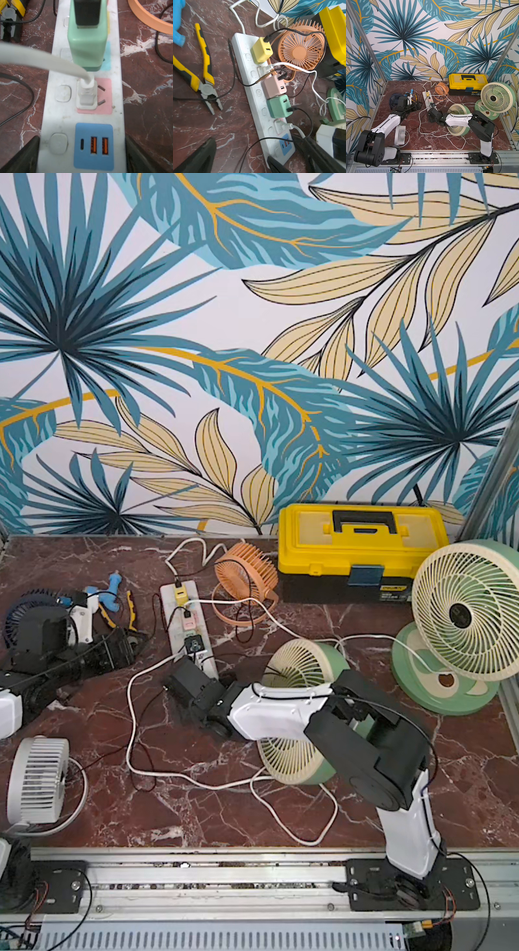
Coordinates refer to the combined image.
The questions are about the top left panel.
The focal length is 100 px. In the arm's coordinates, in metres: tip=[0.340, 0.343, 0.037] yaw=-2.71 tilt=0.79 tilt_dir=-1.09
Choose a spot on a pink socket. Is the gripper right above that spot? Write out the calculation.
Pink socket: pixel (105, 95)
Where the gripper would land: (81, 140)
Error right in the picture ≈ 0.023 m
Error up in the picture ≈ 0.039 m
Picture right, in the arm's axes = (cos(yaw), sin(yaw)) = (cos(-2.71), sin(-2.71)) = (-0.908, -0.418)
Picture up, in the arm's axes = (-sin(yaw), cos(yaw)) = (0.418, -0.908)
Move = error right × picture right + error up × picture up = 0.023 × (-0.908, -0.418) + 0.039 × (0.418, -0.908) = (-0.005, -0.045) m
New position = tip + move = (0.340, 0.343) + (-0.005, -0.045) = (0.335, 0.298) m
Length of the move = √((-0.005)² + (-0.045)²) = 0.045 m
Lined up (within 0.02 m)? 0.045 ≥ 0.02, so no
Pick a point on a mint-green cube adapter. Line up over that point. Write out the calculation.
Mint-green cube adapter: pixel (87, 41)
Where the gripper would land: (81, 140)
Error right in the picture ≈ 0.005 m
Error up in the picture ≈ 0.061 m
Picture right, in the arm's axes = (cos(yaw), sin(yaw)) = (cos(-2.71), sin(-2.71)) = (-0.908, -0.418)
Picture up, in the arm's axes = (-sin(yaw), cos(yaw)) = (0.418, -0.908)
Move = error right × picture right + error up × picture up = 0.005 × (-0.908, -0.418) + 0.061 × (0.418, -0.908) = (0.021, -0.057) m
New position = tip + move = (0.340, 0.343) + (0.021, -0.057) = (0.361, 0.286) m
Length of the move = √(0.021² + (-0.057)²) = 0.061 m
Already lined up (within 0.02 m)? 0.061 ≥ 0.02, so no
